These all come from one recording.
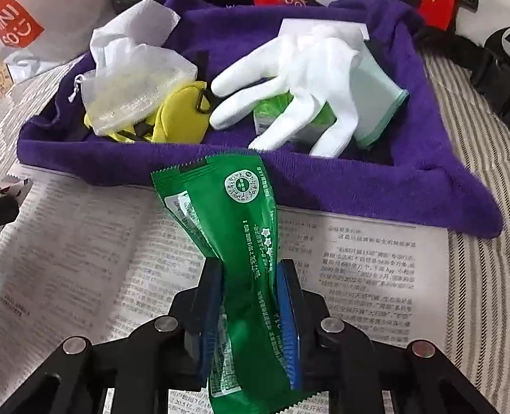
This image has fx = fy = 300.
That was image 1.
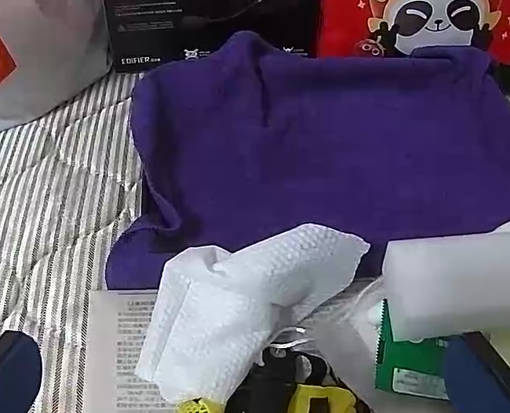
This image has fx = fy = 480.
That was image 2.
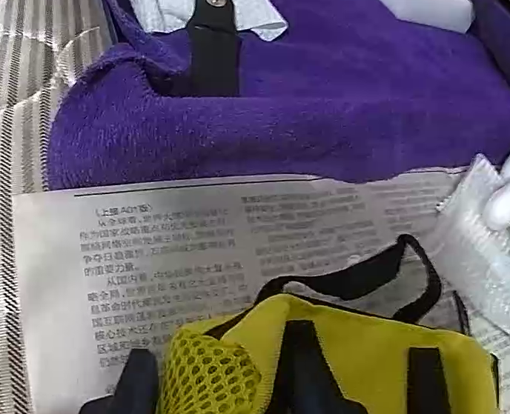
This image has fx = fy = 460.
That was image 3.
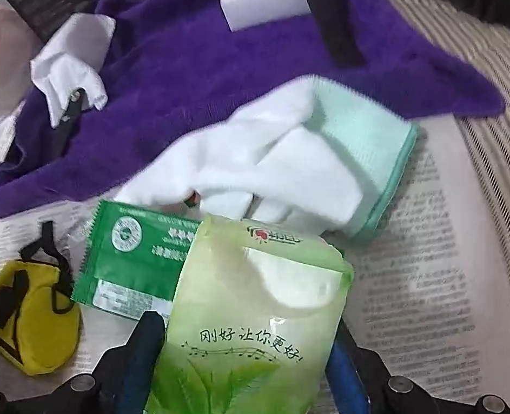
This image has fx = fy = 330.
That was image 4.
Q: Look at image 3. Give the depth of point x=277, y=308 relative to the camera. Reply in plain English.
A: Approximately 12.4cm.
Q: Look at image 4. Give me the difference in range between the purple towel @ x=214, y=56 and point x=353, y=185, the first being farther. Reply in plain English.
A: By about 11.4cm.
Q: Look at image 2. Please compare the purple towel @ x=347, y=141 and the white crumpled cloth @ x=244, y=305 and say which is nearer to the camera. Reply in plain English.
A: I'd say the white crumpled cloth.
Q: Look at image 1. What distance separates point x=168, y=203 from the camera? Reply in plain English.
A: 13.0cm, roughly.
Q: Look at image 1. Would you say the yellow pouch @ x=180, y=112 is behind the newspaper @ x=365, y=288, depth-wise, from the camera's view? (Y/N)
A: Y
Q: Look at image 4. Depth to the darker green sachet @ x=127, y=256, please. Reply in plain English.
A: Approximately 15.0cm.
